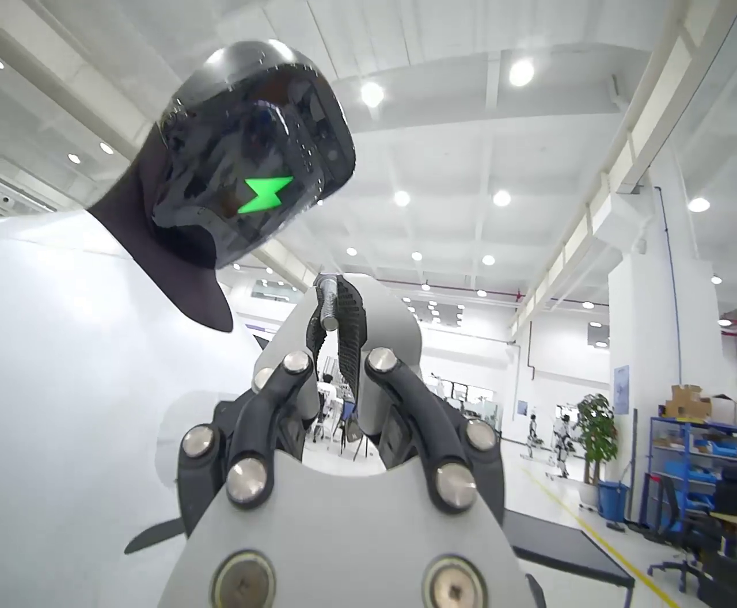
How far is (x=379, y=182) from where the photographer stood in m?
5.82

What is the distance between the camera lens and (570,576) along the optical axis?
0.64 meters

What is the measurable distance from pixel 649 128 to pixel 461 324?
6217 mm

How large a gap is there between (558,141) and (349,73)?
352.2 centimetres

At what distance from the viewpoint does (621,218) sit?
4.28m

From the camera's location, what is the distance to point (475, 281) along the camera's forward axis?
831.0cm

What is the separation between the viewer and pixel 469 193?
5.59 metres

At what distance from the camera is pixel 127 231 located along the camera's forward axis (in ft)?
0.78

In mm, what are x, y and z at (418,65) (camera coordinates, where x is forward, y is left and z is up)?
(3921, -913, 3326)

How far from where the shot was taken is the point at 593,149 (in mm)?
4292

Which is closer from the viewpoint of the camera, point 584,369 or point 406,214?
point 406,214

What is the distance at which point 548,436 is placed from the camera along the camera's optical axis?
6.98m

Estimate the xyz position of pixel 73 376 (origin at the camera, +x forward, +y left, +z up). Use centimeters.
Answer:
(14.4, 15.3, -4.6)

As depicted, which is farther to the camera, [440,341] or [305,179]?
[440,341]

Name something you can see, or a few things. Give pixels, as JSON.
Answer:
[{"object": "threaded bolt", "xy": [326, 306]}]

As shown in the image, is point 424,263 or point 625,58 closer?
point 625,58

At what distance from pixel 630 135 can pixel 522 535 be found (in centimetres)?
566.8

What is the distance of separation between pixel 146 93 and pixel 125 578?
7.61m
